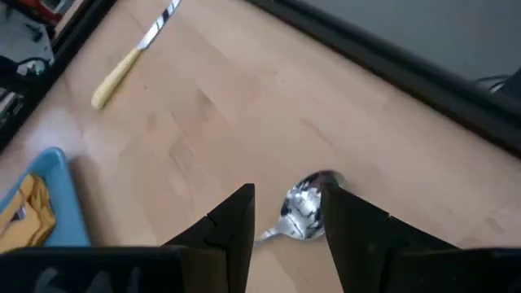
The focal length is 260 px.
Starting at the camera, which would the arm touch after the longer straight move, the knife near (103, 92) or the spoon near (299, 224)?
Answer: the knife
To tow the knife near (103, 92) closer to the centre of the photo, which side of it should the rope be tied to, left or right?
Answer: right
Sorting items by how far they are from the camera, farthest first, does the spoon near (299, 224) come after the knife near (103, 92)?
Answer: yes
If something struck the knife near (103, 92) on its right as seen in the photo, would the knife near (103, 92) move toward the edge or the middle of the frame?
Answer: the edge
